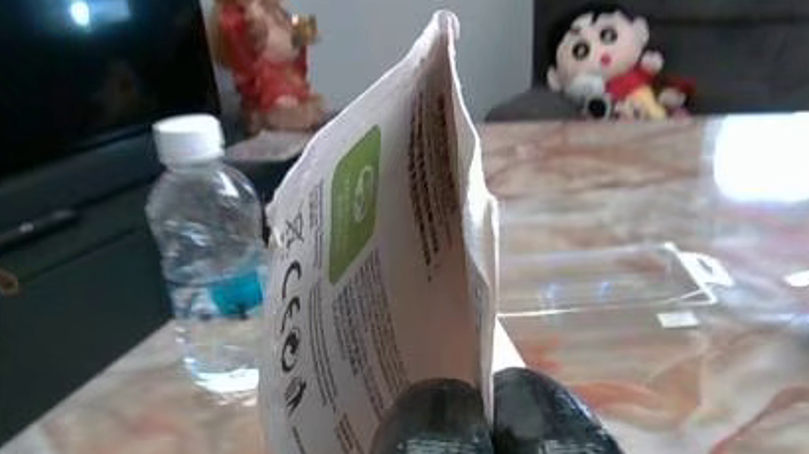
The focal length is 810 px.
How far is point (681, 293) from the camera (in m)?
0.50
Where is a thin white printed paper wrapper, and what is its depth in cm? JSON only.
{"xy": [379, 301], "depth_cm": 13.2}
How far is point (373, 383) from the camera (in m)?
0.14
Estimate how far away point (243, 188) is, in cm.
40.6
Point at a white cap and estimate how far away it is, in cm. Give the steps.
Position in the image: (186, 139)
Endpoints: (156, 144), (222, 133)
Span in the image = √((222 - 156)² + (144 - 133)²) = 67 px
True span ≈ 3.2 cm
Distance from the camera = focal length · true span / span in the image = 810 · 3.2 / 67 = 38.7 cm
